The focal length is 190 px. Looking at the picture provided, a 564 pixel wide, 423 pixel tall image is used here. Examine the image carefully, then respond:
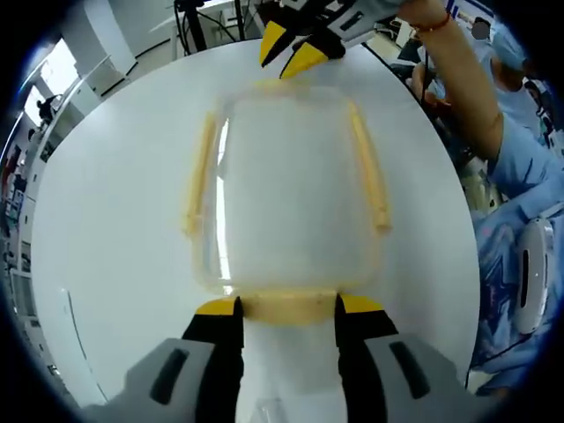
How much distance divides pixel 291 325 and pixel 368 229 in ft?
0.30

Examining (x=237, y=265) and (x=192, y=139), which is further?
(x=192, y=139)

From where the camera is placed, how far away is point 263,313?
104 millimetres

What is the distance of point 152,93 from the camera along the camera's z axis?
0.650 feet

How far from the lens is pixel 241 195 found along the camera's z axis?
141 mm

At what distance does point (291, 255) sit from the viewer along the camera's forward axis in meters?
0.13

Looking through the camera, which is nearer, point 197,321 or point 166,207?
point 197,321

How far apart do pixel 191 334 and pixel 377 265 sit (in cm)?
12.9

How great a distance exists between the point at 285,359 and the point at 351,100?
25.6 centimetres

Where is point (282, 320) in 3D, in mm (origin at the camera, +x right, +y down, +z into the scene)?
(-3, 70, 104)

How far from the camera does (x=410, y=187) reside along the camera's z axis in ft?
0.47

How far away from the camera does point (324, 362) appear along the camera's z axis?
10.3 cm

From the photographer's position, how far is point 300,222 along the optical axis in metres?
0.14

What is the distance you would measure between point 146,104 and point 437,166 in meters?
0.41

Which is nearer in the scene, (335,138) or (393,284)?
(393,284)

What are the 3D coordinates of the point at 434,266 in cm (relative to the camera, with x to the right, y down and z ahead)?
(13.2, 5.0, 12.2)

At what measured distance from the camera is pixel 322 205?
0.454ft
